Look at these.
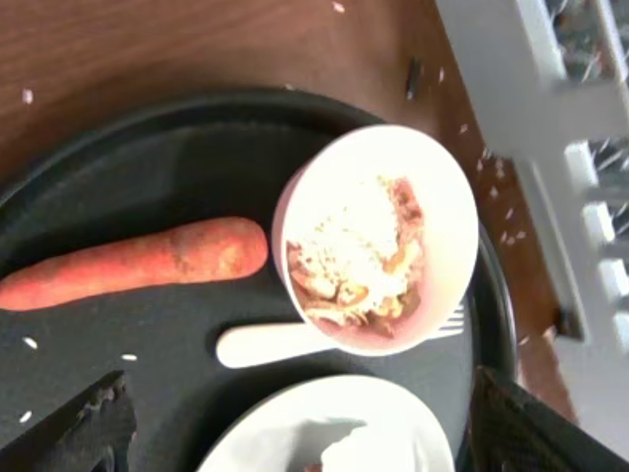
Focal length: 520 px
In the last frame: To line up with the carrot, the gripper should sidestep left.
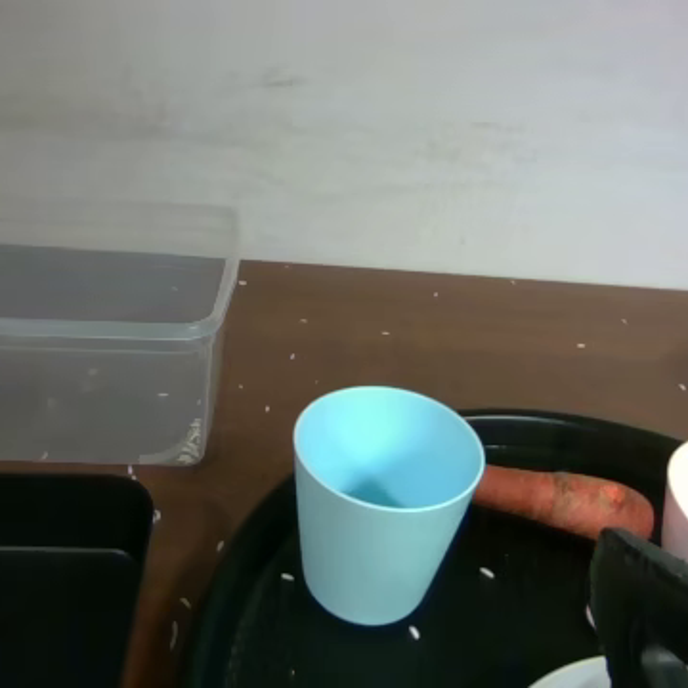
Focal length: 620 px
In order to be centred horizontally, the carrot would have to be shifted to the left.
